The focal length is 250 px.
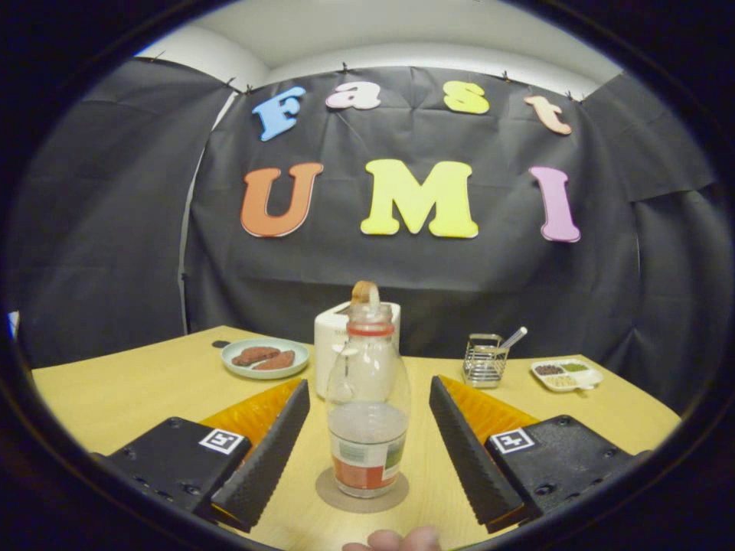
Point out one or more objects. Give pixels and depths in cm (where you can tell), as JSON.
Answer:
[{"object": "white toaster", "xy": [330, 340], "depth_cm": 34.7}, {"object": "pale plate", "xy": [232, 357], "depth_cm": 47.1}, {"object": "small wire basket", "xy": [483, 360]}, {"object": "round coaster", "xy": [362, 504]}, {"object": "bottle", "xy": [368, 397]}, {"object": "yellow table", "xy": [132, 390]}]

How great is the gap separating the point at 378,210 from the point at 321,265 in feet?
0.813

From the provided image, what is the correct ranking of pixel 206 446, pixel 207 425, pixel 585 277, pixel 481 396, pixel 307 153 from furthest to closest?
pixel 307 153 > pixel 585 277 > pixel 481 396 > pixel 207 425 > pixel 206 446

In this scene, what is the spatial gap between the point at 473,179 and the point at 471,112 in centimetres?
38.0

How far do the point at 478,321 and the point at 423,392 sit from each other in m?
0.354

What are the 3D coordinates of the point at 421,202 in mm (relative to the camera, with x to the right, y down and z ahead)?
(156, -244, 690)

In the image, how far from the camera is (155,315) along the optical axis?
72.1 cm

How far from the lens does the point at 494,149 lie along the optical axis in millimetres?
665

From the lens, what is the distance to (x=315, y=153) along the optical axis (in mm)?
791

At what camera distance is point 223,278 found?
81.3 cm

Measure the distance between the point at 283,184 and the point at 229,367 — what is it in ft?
2.289

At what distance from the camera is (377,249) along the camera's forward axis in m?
0.698

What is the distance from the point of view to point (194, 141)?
0.814m

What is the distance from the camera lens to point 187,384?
31.8 cm

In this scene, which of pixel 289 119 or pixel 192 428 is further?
pixel 289 119

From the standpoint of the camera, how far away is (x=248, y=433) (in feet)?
0.244

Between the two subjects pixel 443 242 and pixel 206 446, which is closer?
pixel 206 446

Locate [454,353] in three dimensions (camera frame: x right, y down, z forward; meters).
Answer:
(0.243, 0.247, 0.641)
